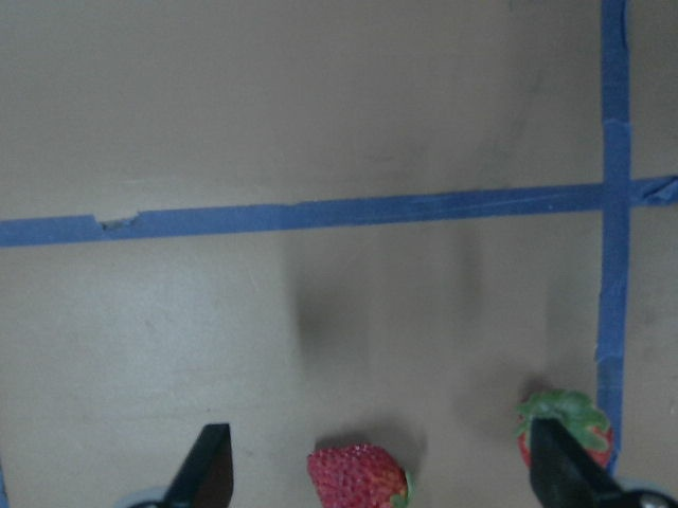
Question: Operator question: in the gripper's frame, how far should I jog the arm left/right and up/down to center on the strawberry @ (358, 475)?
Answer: Left: 6 mm and down: 20 mm.

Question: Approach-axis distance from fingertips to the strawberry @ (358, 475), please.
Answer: Roughly 9 mm.

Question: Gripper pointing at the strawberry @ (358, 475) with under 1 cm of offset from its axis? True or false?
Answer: False

